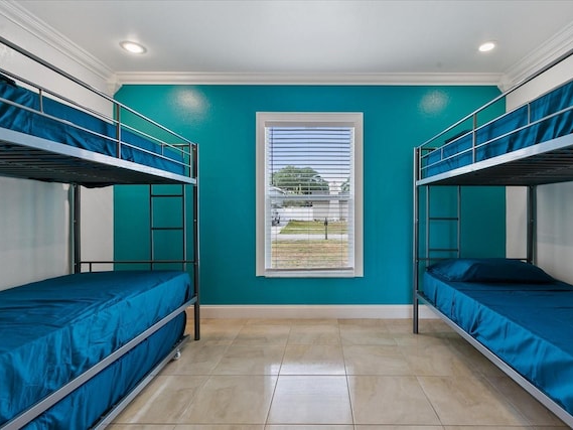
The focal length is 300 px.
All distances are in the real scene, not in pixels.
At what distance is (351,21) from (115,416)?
113 inches

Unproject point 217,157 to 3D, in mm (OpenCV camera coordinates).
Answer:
(-725, -603, 3134)

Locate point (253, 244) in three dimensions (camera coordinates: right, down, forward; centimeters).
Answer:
(-35, 31, 313)

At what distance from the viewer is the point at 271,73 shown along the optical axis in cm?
301

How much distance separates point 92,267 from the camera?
115 inches

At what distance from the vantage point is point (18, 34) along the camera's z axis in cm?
217

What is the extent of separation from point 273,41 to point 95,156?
68.2 inches

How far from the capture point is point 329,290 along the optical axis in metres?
3.11

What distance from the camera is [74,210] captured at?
2638mm

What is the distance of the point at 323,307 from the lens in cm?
310

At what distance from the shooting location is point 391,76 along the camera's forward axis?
298cm

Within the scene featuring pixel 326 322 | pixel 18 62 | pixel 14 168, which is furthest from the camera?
pixel 326 322

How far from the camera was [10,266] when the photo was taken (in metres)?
2.11

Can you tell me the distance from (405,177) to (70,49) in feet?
10.7

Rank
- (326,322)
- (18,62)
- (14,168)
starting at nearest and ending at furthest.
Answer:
(14,168)
(18,62)
(326,322)

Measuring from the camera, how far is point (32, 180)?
229 cm

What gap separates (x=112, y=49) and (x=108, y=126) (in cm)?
137

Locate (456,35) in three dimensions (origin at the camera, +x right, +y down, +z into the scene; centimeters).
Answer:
(136, -143, 232)

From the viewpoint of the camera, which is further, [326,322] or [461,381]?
[326,322]

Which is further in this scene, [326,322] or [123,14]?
[326,322]

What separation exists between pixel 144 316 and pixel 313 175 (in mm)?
2040

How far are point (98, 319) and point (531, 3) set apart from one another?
3267 mm
